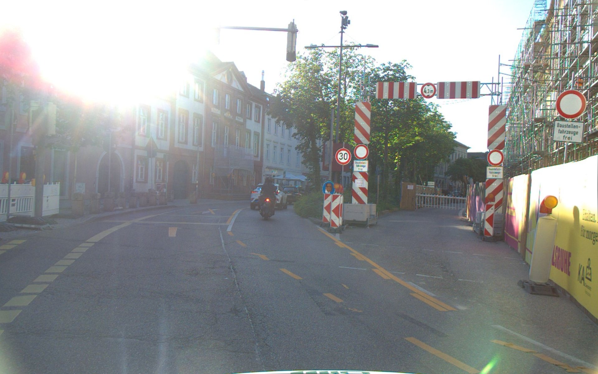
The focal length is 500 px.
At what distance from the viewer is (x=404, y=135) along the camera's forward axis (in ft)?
139

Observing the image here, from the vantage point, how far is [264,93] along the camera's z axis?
203 ft

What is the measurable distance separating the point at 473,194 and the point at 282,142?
134 ft

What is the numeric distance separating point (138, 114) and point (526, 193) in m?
30.7

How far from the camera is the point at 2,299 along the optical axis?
5933mm

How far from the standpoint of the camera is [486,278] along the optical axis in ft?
28.1

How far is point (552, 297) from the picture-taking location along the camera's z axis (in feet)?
24.0

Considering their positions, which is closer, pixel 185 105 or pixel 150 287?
pixel 150 287

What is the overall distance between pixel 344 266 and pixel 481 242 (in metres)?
7.22

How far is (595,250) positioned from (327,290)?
3538 mm

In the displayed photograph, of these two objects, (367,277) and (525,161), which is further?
(525,161)

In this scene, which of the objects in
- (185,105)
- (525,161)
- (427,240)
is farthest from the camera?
(185,105)

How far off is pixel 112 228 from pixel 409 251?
8.11 meters

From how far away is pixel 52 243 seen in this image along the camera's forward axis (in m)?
10.6

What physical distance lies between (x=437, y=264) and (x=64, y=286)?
6.71m

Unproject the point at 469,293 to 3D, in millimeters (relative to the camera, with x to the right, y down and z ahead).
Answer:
(2411, 1512, 7304)

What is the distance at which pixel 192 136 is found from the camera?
44671mm

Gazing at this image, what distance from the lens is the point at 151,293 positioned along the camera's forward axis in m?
6.47

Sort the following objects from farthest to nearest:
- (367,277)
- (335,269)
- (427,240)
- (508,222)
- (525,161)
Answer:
1. (525,161)
2. (508,222)
3. (427,240)
4. (335,269)
5. (367,277)

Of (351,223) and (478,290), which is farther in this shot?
(351,223)

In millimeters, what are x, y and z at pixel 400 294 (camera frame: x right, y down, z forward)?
(1322, 1453, 6916)

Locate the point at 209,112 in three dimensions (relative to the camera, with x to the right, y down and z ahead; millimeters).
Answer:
(-8844, -6334, 47072)

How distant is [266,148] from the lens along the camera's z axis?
6159cm
